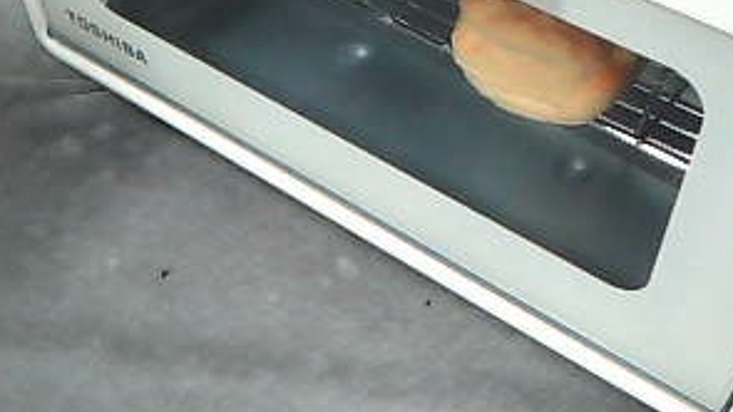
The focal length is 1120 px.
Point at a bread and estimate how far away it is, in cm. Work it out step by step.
Location: (532, 63)
Edge pixels: (456, 30), (610, 99)
Apparent size = √((610 - 456)² + (99 - 30)²) = 169 px
Real size ≈ 4.8 cm
Distance from the camera = focal length × real size / apparent size = 1120 × 4.8 / 169 = 31.8 cm
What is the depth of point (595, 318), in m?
0.343
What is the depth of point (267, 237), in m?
0.429
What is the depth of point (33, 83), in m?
0.482
